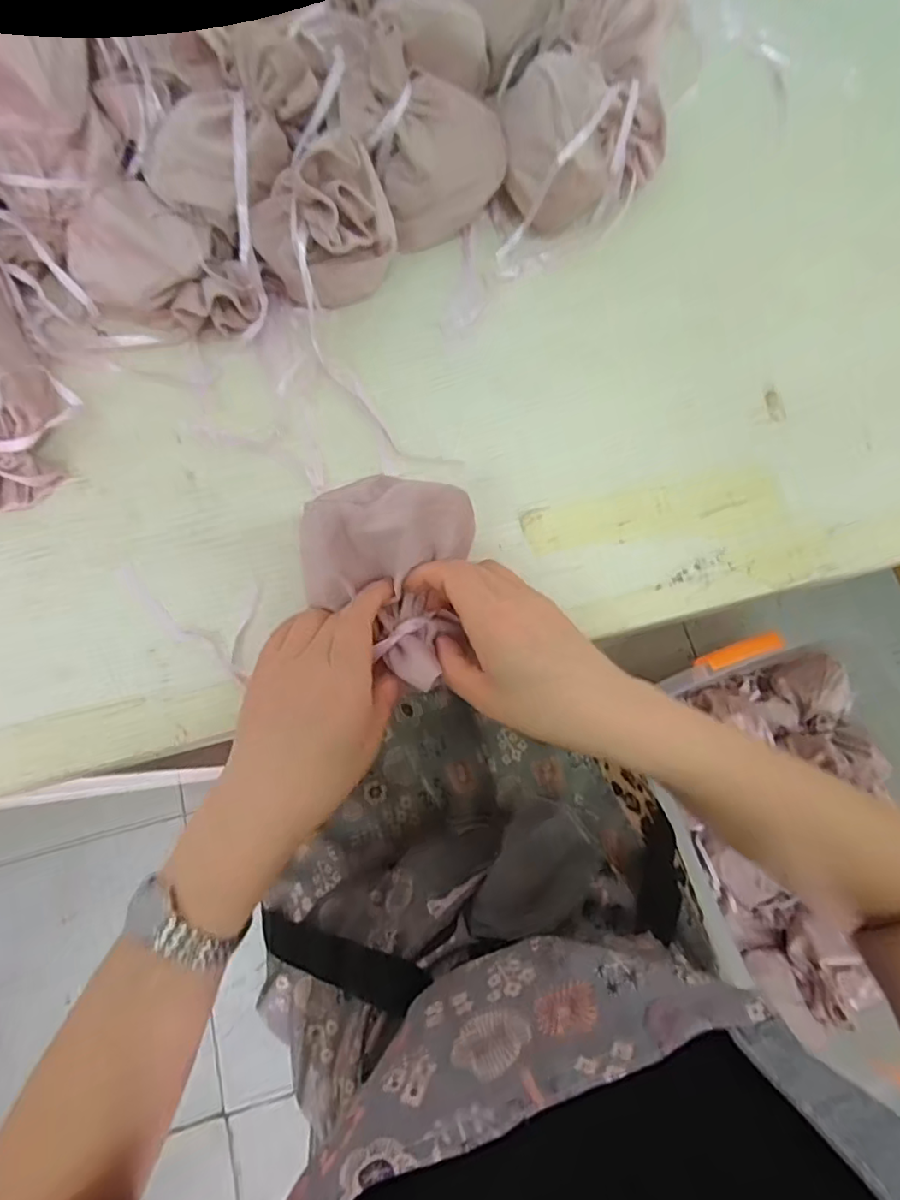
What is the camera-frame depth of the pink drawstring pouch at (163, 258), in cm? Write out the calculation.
Edges: (74, 216), (247, 328)
True size parallel to the image plane ≈ 14.3 cm
Apparent size = sqrt((247 - 74)^2 + (328 - 216)^2) = 206 px
Focal length ≈ 580 px
Depth = focal length * true size / apparent size = 580 * 14.3 / 206 = 40.3 cm
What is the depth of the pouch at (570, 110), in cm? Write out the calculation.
Edges: (563, 48), (562, 233)
True size parallel to the image plane ≈ 13.8 cm
Apparent size = sqrt((563 - 562)^2 + (233 - 48)^2) = 185 px
Depth = focal length * true size / apparent size = 580 * 13.8 / 185 = 43.3 cm
